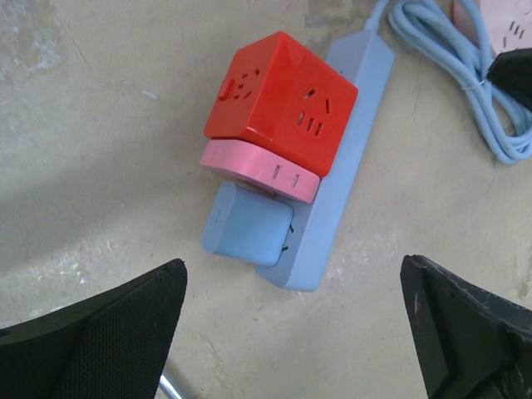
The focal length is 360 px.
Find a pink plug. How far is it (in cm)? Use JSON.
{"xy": [259, 172], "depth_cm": 17.8}
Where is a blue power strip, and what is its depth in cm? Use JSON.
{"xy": [338, 178], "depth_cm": 22.2}
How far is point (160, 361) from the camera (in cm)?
11.9
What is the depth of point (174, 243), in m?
0.233
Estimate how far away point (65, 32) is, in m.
0.207
